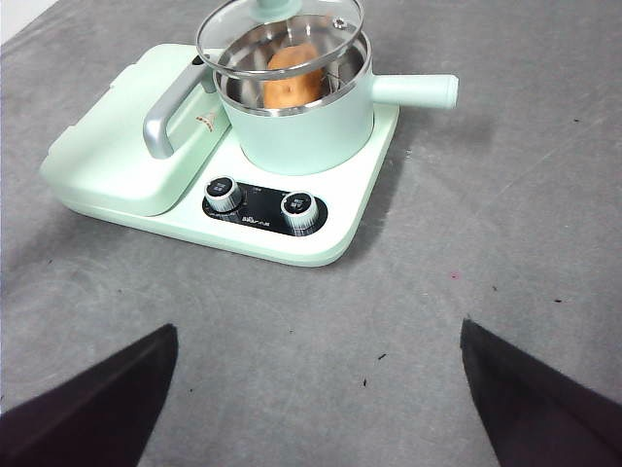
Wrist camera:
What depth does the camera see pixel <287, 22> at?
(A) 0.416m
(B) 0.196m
A

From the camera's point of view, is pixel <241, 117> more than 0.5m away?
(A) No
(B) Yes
A

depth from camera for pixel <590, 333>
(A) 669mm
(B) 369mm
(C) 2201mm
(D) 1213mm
B

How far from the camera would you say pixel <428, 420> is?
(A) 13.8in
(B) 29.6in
A

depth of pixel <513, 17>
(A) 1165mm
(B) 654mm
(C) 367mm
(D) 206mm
B

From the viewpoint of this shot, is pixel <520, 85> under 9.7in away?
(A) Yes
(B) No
B

